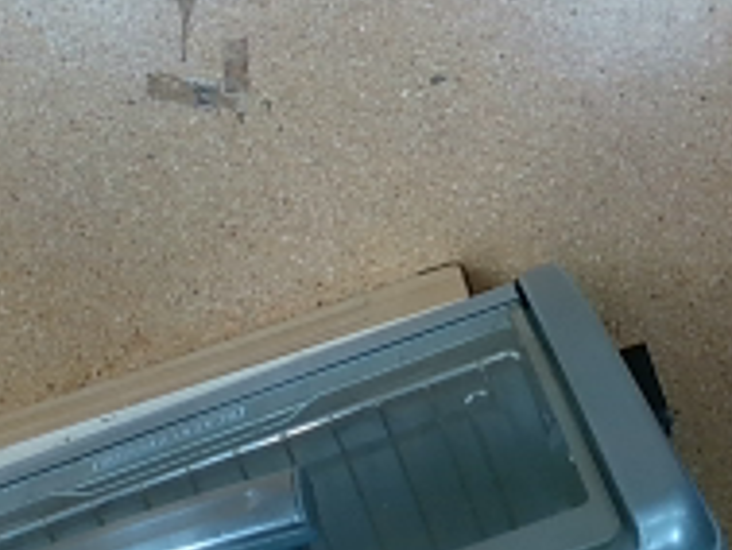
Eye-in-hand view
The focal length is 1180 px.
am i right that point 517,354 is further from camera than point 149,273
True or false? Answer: false
